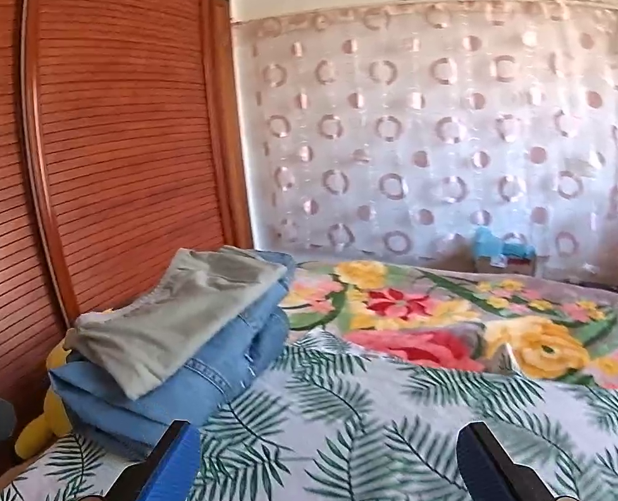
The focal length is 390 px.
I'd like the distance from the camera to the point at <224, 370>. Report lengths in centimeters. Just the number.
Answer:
42.9
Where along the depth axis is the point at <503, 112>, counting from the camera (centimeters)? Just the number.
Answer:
176.8
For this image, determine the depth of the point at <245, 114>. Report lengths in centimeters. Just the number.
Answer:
233.6
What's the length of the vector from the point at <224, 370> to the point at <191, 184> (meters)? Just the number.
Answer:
0.948
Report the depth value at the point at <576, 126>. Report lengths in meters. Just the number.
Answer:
1.616
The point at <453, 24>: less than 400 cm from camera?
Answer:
yes
